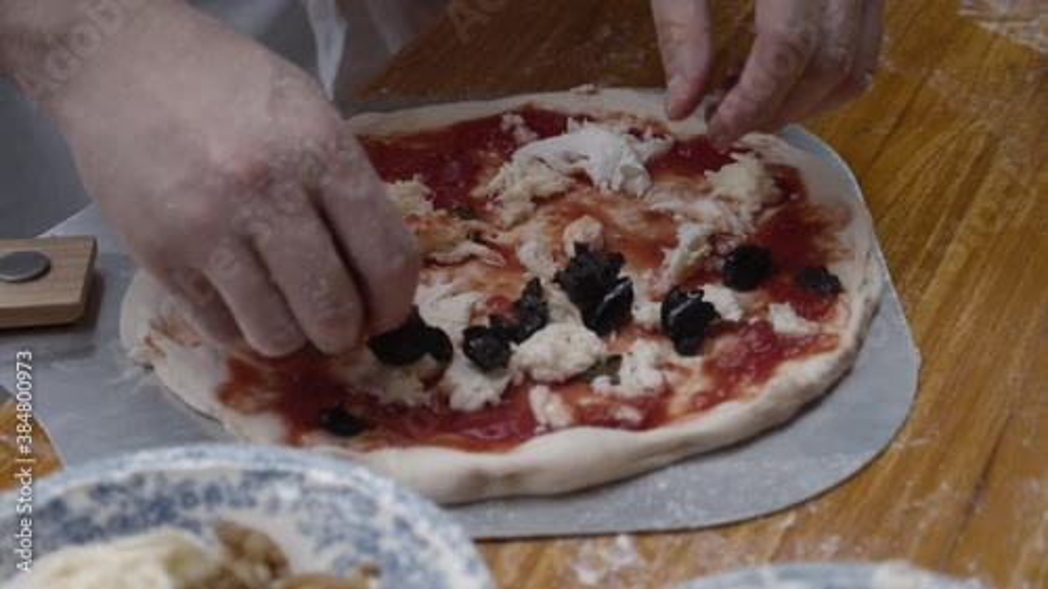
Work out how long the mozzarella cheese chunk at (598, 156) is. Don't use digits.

sixty-five millimetres

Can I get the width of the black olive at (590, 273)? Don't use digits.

twenty-three millimetres

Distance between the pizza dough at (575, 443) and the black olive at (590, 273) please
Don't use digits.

ninety-three millimetres

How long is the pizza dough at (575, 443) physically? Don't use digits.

two hundred eighty millimetres

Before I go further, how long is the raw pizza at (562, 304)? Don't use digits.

two hundred ninety-seven millimetres

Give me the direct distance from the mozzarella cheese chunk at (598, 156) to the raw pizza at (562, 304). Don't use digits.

ninety-nine millimetres

